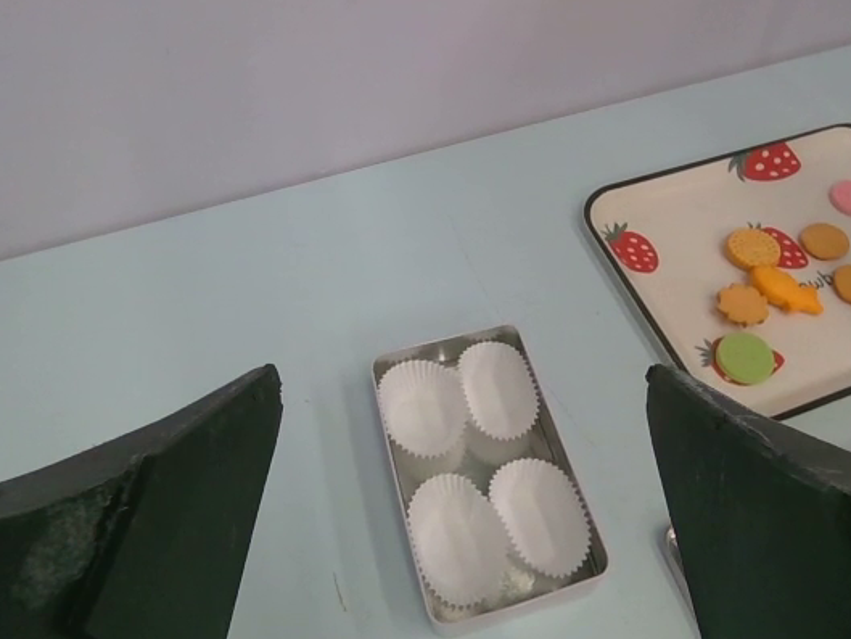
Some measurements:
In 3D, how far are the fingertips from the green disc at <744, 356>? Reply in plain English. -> About 41.8cm straight-line.
